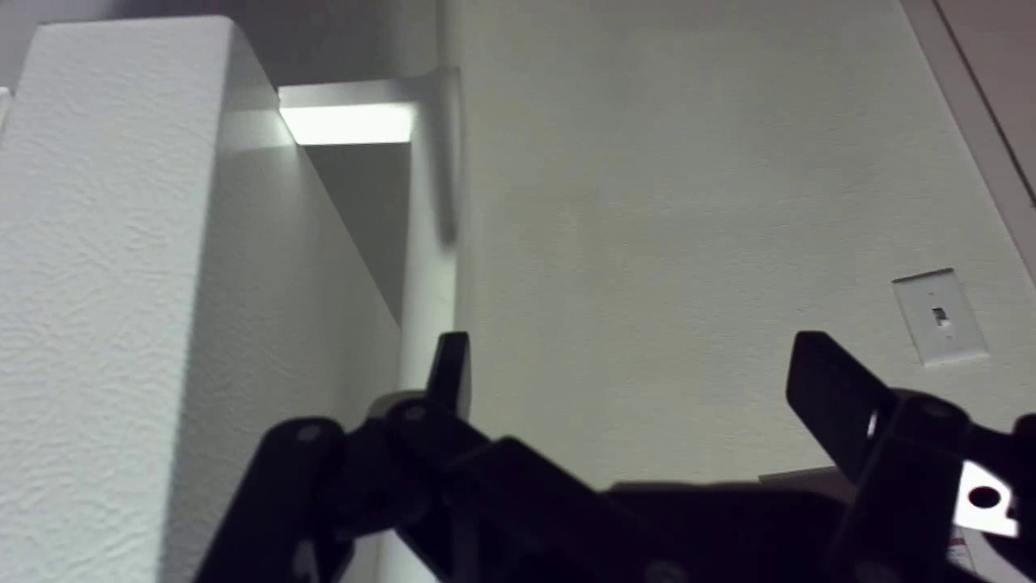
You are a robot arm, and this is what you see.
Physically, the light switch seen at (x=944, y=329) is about 0.119 metres in length.
